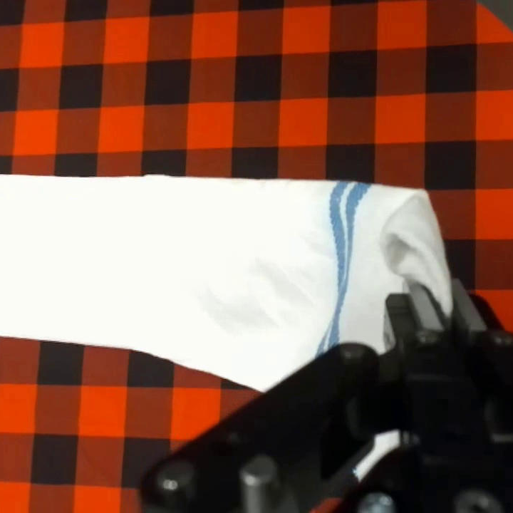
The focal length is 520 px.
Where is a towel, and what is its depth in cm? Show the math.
Pixel: (107, 257)
Endpoints: (160, 357), (167, 176)
Size in pixels = √((167 - 160)² + (357 - 176)²) = 181 px
Actual size ≈ 15.2 cm
Depth = focal length × actual size / size in pixels = 520 × 15.2 / 181 = 43.7 cm
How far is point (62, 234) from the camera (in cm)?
45.0
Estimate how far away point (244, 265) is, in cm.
41.9
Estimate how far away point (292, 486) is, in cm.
9.6
